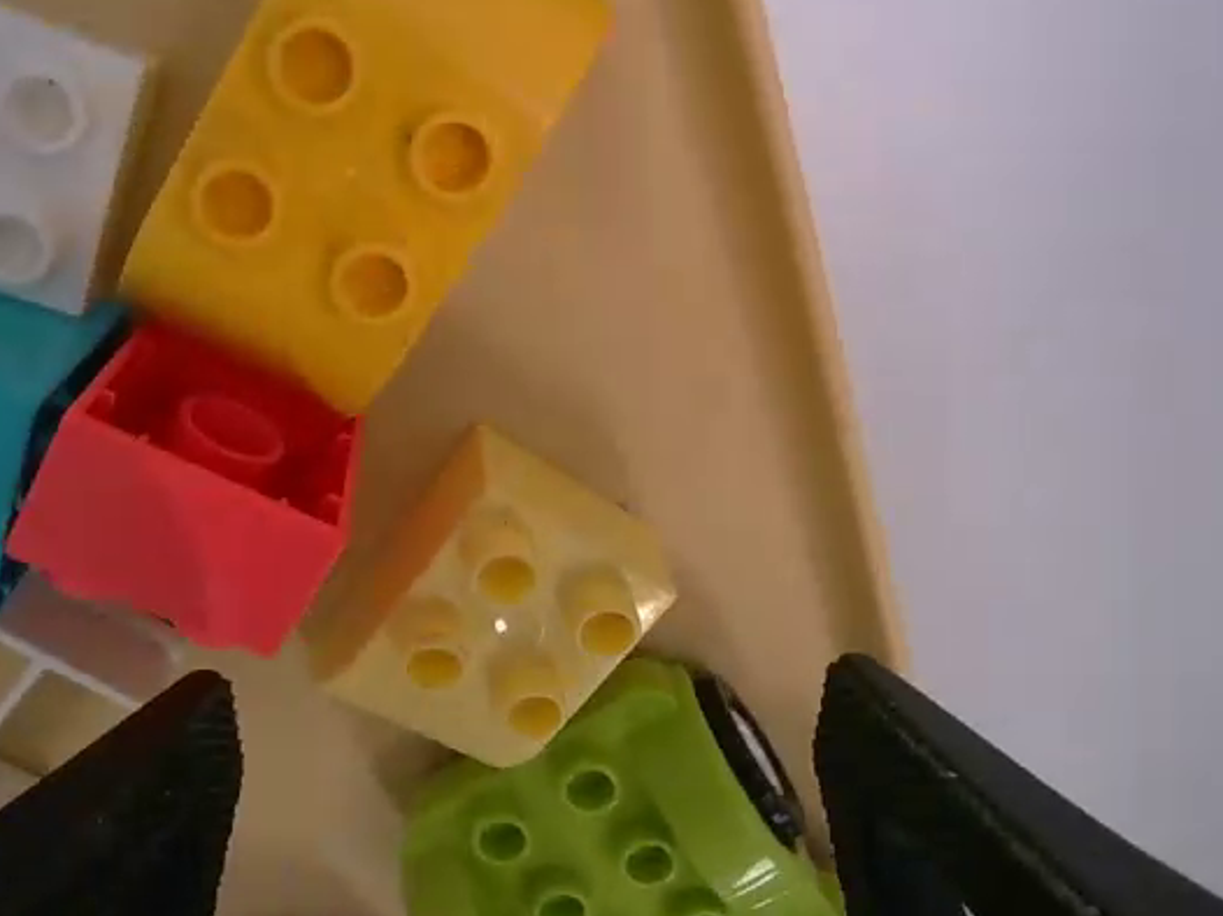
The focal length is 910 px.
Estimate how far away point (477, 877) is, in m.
0.140
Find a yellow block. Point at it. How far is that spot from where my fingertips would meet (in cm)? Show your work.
Where the fingertips would meet: pixel (529, 714), depth: about 9.5 cm
Yellow block: pixel (419, 45), depth: about 9.2 cm
Ahead = object depth - fingertip depth = 9.2 - 9.5 = -0.3 cm
Right of the fingertips: about -1.1 cm
Down from the fingertips: about -6.9 cm
Total distance = sqrt(ahead^2 + right^2 + down^2) = sqrt((-0.3)^2 + (-1.1)^2 + (-6.9)^2) = 7.0 cm
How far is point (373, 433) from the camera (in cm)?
13.2
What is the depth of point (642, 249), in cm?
12.5
